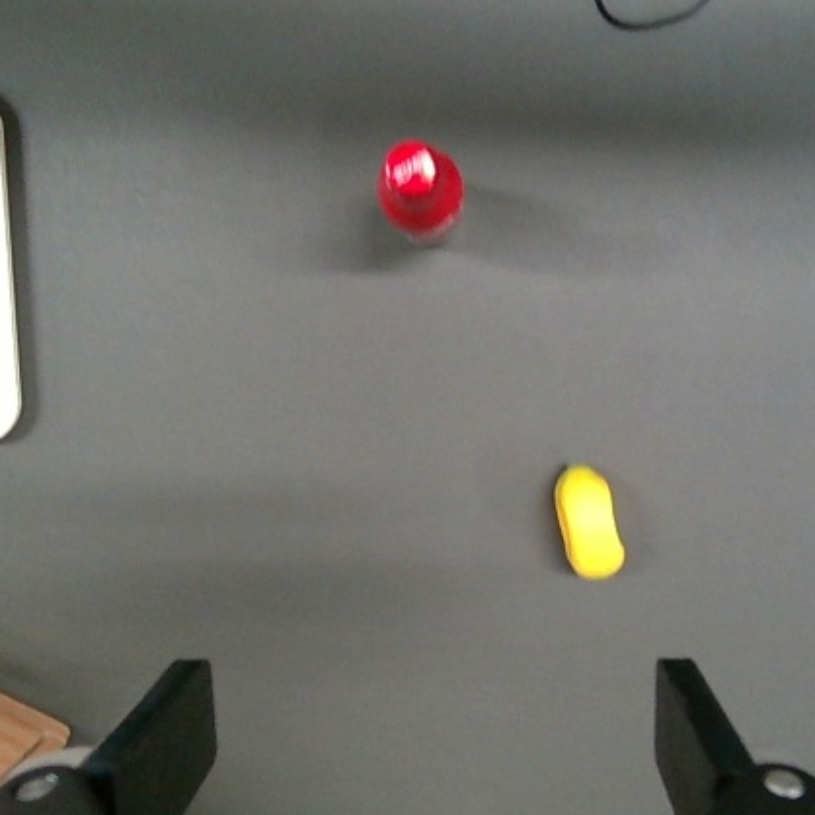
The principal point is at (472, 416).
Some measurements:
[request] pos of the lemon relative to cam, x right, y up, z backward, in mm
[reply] [83, -77, -540]
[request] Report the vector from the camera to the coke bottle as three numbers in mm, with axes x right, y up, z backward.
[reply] [-27, 115, -380]
